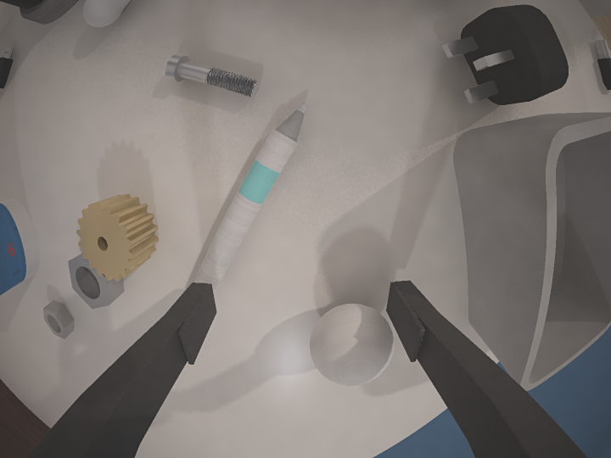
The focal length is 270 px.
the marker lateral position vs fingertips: Left by 0.020 metres.
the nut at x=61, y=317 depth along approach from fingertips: 0.010 metres.
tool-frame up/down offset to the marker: Up by 0.044 metres.
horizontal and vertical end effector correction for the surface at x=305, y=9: Right by 0.002 metres, then up by 0.131 metres.
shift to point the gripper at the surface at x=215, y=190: Left by 0.039 metres, then up by 0.046 metres.
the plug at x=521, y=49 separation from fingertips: 0.139 metres.
